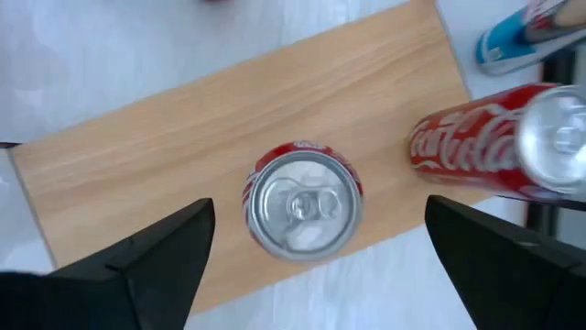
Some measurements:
For the lid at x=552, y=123 to come late in a sideways sweep across the picture, which side should the sweep start on, right or left? -> Left
Suppose a fan blew on the lid from the side that faces away from the centre of the picture. Which way would it get pushed, right or left? -> Left
